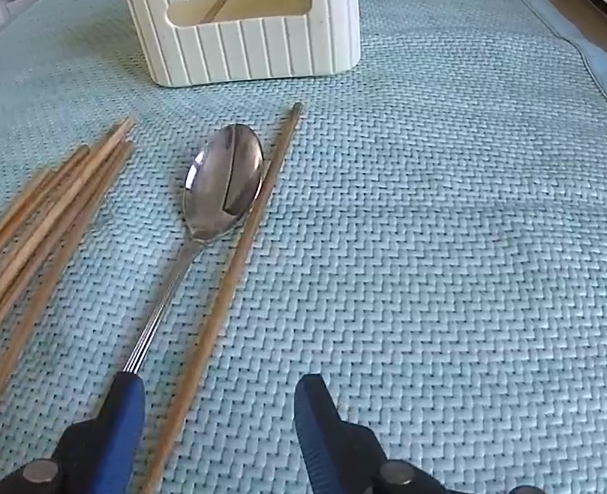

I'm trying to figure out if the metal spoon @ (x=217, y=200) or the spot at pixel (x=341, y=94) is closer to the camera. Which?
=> Looks like the metal spoon @ (x=217, y=200).
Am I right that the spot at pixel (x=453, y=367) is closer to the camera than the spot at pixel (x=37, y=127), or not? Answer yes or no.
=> Yes.
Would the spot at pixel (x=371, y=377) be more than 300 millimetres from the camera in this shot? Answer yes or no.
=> No.
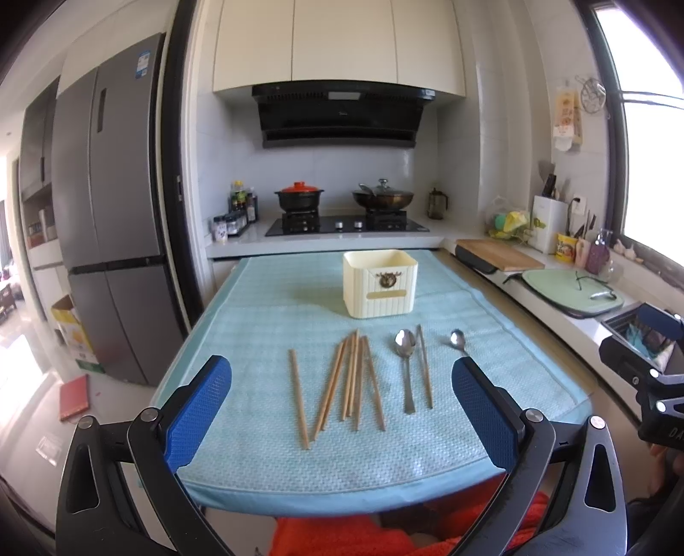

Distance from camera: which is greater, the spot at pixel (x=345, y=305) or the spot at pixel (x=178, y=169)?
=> Probably the spot at pixel (x=178, y=169).
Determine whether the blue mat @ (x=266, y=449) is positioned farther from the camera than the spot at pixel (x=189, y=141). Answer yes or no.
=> No.
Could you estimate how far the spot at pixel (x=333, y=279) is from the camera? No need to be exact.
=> Maybe 819 millimetres.
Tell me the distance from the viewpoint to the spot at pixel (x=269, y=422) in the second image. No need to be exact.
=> 339 millimetres or so.
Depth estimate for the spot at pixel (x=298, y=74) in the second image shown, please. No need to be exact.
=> Somewhere near 905 millimetres.
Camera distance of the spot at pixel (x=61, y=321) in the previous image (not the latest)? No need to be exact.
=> It's about 185 millimetres away.
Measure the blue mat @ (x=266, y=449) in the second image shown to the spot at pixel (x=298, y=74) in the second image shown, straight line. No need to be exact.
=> roughly 1312 millimetres
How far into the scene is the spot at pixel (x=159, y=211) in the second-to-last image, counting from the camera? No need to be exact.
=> About 233 millimetres from the camera.
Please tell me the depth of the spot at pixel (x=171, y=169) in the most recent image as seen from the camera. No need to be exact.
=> Its depth is about 777 millimetres.
